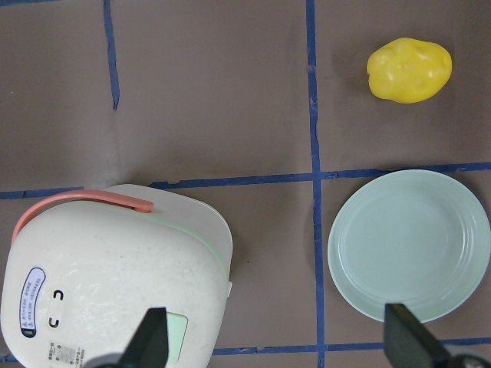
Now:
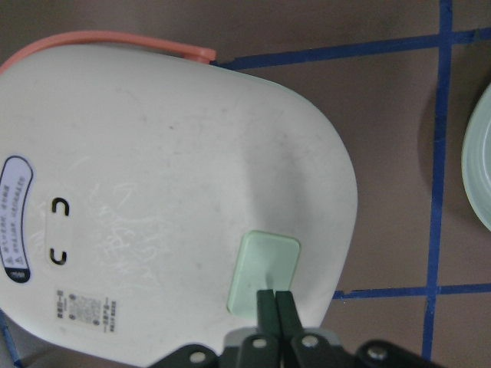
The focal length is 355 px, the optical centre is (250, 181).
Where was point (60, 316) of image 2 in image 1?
[50, 358]
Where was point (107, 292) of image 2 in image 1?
[79, 344]
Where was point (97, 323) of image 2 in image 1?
[72, 362]
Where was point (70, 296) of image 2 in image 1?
[58, 346]
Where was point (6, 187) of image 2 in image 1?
[29, 283]
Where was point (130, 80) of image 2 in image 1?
[102, 231]
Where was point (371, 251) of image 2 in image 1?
[276, 317]
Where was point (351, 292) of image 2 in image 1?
[263, 348]
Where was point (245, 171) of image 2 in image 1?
[158, 279]
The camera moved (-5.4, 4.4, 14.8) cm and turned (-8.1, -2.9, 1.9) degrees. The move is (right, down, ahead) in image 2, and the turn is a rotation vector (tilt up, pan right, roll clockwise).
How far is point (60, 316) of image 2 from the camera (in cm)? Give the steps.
Match in image 1: (50, 358)
Lens distortion: small
With the camera's turn undone = (50, 358) rotated by (8.1, 2.9, -1.9) degrees = (88, 301)
Disparity in x = 88 - 60 = 28 px
Pixels from centre = 88 - 250 = -162 px
Depth = (focal length * move right - pixels from centre * move ahead) / disparity = (355 * (-5.4) - (-162) * 14.8) / 28 = (-1917 - (-2397.6)) / 28 = 480.6 / 28 = 17.2 cm
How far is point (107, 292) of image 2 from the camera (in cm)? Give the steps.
Match in image 1: (79, 344)
Lens distortion: small
With the camera's turn undone = (79, 344) rotated by (8.1, 2.9, -1.9) degrees = (113, 289)
Disparity in x = 113 - 107 = 6 px, too small to triangulate
Estimated depth: about 16.5 cm
